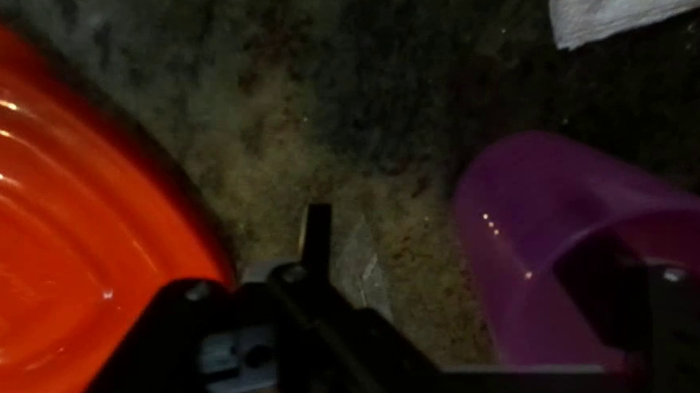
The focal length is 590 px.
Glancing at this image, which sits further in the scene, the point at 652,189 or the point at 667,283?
the point at 652,189

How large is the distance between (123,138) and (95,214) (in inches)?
1.26

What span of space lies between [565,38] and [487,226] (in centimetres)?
7.3

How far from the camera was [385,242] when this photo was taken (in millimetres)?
234

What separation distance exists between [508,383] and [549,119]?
146 millimetres

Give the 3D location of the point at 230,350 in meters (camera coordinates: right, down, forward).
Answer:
(-0.023, 0.030, 0.114)

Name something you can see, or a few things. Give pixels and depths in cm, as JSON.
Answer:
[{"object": "cup", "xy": [524, 210], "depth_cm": 17.4}]

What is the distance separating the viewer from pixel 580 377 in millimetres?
97

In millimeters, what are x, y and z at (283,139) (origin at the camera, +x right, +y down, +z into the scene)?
(-24, -20, 209)

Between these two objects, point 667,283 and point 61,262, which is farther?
point 61,262

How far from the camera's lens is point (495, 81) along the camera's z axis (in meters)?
0.21

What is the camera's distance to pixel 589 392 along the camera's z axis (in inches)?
3.67

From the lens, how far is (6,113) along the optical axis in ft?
0.59

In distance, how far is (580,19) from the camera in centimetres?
20.1

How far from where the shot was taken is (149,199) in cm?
20.0

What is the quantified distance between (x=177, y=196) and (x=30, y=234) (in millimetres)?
55

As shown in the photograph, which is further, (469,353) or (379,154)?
(469,353)

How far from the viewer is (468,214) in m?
0.21
